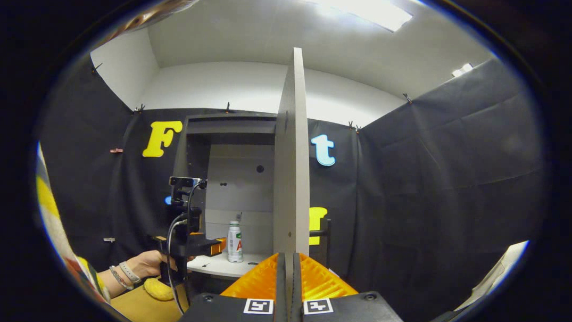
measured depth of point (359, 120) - 147.6cm.
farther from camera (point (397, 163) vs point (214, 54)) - Point (214, 54).
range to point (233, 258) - 44.5cm.
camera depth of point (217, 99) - 121.4cm.
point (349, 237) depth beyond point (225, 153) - 23.9cm.
